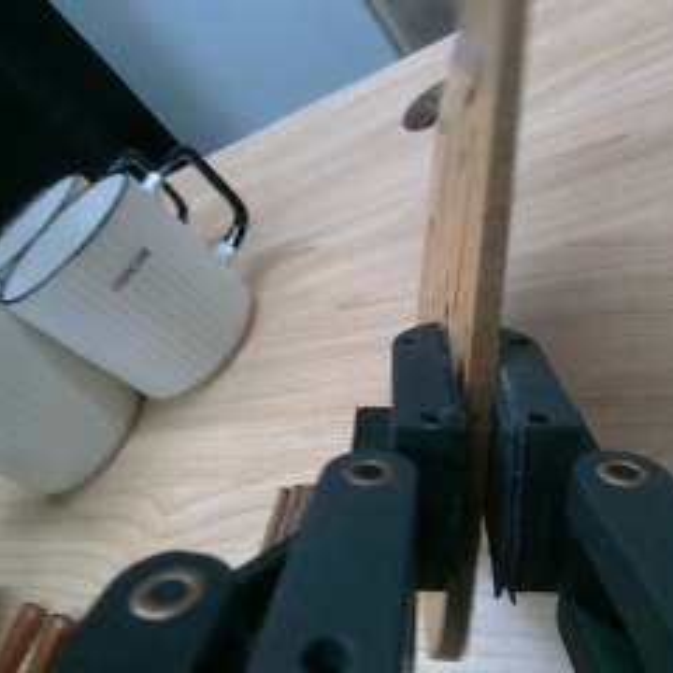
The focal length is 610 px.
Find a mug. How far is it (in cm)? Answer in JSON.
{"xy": [119, 284], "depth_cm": 27.9}
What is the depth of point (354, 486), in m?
0.068
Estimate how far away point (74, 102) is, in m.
1.474
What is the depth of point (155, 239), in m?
0.290
